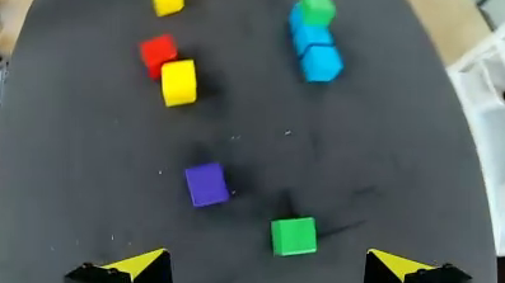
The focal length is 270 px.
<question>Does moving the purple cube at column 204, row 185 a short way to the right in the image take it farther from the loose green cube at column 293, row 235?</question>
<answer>No.</answer>
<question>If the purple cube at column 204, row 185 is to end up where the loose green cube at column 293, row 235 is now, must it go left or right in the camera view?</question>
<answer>Right.</answer>
